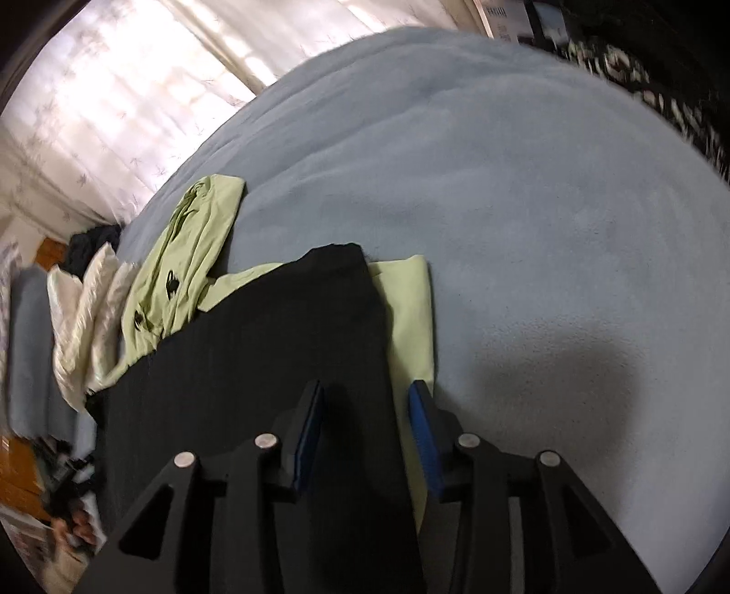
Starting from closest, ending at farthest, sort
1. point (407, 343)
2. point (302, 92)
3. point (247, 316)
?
point (407, 343), point (247, 316), point (302, 92)

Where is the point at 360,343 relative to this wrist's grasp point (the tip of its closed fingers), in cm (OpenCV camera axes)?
(-0.4, -2.3, 0.5)

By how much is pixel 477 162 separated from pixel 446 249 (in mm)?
74

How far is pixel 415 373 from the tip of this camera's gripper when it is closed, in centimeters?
2.5

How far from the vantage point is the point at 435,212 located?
15.4 centimetres

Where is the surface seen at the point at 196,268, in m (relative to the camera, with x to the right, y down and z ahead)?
(-0.180, -0.049, 0.257)

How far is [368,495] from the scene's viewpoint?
0.097 metres

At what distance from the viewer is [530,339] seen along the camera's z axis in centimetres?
10.4

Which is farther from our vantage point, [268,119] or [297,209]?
[268,119]

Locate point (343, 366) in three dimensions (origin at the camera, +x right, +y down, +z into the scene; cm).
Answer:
(-1.1, 2.5, 13.2)

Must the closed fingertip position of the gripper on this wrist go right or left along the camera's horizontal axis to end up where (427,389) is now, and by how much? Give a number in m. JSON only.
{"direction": "right", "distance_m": 0.023}

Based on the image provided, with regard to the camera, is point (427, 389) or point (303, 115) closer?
point (427, 389)

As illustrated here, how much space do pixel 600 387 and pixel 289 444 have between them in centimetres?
11.8

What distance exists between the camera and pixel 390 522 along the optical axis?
0.089 m

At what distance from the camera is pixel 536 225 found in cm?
12.0

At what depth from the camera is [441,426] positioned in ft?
0.274

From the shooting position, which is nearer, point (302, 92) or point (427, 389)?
point (427, 389)

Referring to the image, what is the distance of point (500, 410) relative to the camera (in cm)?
9.9

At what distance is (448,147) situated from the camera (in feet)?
0.564

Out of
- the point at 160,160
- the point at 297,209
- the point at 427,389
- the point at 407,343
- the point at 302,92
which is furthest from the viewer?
the point at 160,160

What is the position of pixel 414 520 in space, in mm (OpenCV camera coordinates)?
(19, 82, 90)

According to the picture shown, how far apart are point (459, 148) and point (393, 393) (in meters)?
0.170

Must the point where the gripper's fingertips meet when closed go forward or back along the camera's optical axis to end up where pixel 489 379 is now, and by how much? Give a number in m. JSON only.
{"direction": "back", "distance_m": 0.023}

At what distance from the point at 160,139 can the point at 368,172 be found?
113.8 cm

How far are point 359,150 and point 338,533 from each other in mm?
271

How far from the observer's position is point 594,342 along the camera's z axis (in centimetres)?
8.8

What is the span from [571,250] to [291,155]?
300 mm
